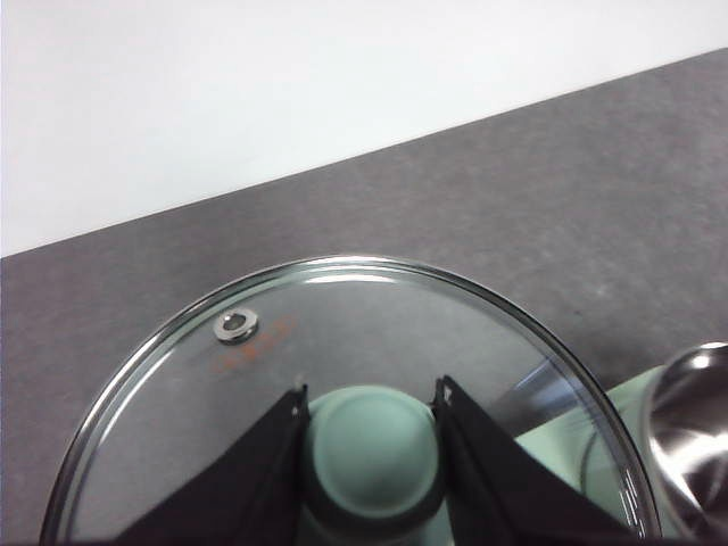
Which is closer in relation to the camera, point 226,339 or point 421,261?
point 226,339

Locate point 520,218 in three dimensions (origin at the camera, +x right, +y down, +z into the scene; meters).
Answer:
(0.163, -0.060, 0.570)

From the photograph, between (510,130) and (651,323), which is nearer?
(651,323)

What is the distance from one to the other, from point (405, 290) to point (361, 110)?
0.442 metres

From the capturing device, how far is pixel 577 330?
1.597ft

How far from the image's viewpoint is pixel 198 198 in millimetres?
561

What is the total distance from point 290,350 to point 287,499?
0.064 m

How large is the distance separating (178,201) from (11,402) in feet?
0.788

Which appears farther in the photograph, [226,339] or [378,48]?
[378,48]

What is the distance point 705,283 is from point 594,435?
0.464 meters

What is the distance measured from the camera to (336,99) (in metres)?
0.547

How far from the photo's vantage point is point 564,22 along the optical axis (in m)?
0.620

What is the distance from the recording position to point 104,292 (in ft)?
1.599

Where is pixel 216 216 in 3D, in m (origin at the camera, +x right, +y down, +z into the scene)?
(-0.166, -0.061, 0.552)

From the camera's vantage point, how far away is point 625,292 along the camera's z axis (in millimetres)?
515

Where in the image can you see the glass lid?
(341, 330)

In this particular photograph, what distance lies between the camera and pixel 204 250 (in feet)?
1.720

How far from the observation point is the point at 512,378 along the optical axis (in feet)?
0.527
